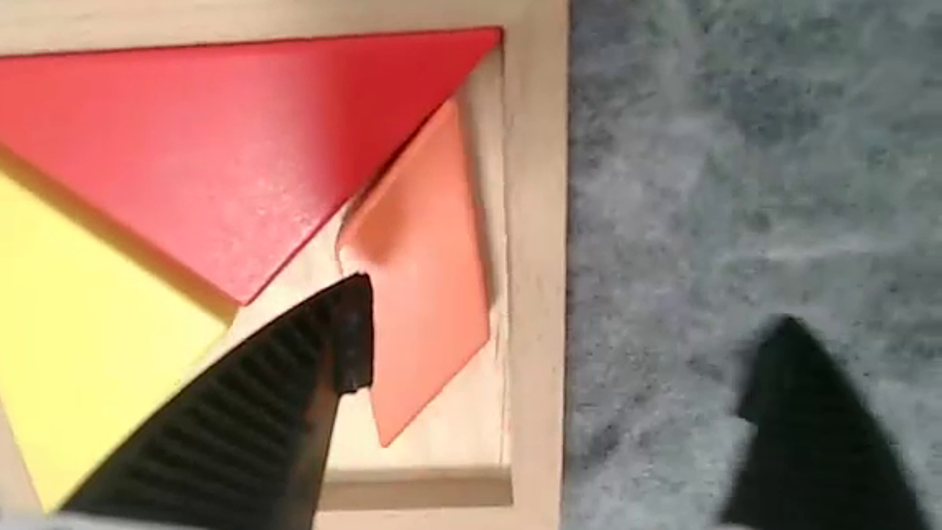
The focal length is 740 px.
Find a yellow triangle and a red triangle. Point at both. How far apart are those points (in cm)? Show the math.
Yellow triangle: at (91, 328), depth ≈ 14.5 cm
Red triangle: at (222, 150), depth ≈ 12.9 cm
Difference across the image ≈ 4.5 cm
Depth difference = 14.5 − 12.9 = 1.6 cm
Total distance = √(difference across the image² + depth difference²) = √(4.5² + 1.6²) = 4.8 cm
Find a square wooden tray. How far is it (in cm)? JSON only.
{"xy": [458, 478], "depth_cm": 16.6}
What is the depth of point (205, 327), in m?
0.143
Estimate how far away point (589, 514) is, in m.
0.172
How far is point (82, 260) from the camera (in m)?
0.138
